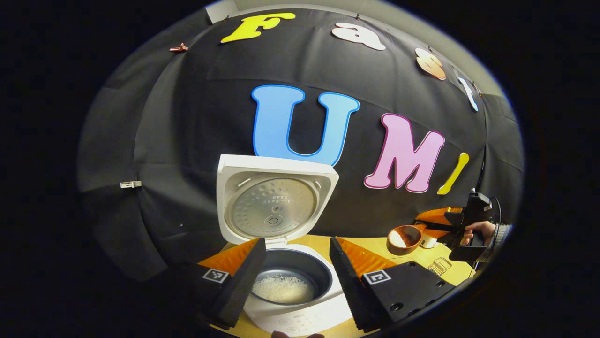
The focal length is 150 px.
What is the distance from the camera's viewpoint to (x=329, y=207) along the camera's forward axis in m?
0.555

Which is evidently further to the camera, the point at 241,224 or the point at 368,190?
the point at 368,190

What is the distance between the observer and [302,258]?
334 mm

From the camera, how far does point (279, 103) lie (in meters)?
0.407

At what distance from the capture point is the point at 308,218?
0.360 meters

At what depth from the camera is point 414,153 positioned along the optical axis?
44.4 centimetres

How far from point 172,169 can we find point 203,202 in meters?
0.207

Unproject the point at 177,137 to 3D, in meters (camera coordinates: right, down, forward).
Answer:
(-0.474, -0.160, 0.426)

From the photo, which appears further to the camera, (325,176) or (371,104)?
(371,104)

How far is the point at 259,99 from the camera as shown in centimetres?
40.0

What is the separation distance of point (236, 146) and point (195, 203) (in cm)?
34.7

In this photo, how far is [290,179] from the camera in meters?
0.272

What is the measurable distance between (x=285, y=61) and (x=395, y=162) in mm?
554

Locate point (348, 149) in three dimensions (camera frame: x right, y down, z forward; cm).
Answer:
(15.8, -8.5, 45.9)

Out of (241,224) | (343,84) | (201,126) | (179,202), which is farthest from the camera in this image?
(179,202)

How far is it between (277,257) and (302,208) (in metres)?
0.178

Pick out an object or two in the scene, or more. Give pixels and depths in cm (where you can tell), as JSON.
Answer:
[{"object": "rice cooker", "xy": [290, 281], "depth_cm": 31.6}, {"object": "wooden spoon", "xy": [405, 236]}, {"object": "table", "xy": [417, 255]}]

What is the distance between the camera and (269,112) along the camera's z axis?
0.417 m
